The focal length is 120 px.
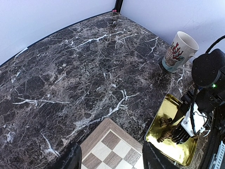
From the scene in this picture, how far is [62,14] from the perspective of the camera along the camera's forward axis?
1.379 feet

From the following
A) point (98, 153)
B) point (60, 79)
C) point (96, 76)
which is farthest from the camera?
point (96, 76)

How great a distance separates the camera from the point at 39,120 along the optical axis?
25.3 centimetres

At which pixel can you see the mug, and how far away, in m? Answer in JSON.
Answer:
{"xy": [179, 49], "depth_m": 0.331}

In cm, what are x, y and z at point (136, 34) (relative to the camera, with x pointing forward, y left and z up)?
(51.0, -12.0, 23.0)

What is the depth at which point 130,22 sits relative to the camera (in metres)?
0.567

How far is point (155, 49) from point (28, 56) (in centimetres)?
49.4

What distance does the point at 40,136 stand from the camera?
23.4cm

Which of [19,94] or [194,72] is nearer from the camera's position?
[194,72]

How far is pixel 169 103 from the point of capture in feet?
1.125

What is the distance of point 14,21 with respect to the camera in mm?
275

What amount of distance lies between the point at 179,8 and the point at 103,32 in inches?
15.60

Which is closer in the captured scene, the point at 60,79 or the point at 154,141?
the point at 154,141

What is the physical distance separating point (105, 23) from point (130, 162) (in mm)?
542

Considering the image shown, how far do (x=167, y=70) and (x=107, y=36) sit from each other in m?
0.268

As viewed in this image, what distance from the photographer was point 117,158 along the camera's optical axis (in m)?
0.216

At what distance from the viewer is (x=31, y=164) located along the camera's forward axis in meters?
0.194

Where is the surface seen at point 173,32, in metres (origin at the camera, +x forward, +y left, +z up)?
(0.535, -0.335, 0.278)
